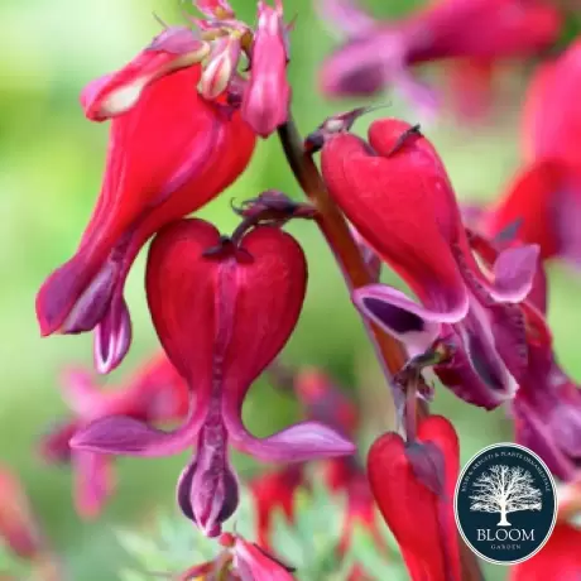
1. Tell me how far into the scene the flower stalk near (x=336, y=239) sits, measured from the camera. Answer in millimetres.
121 millimetres
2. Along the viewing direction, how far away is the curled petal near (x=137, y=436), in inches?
4.7 inches
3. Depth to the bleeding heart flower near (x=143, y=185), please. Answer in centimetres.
11.8 centimetres
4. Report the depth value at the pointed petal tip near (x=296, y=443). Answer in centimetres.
11.8 centimetres
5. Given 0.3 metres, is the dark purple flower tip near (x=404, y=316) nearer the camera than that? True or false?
True
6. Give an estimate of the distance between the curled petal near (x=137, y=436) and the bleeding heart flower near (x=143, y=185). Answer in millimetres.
20 millimetres
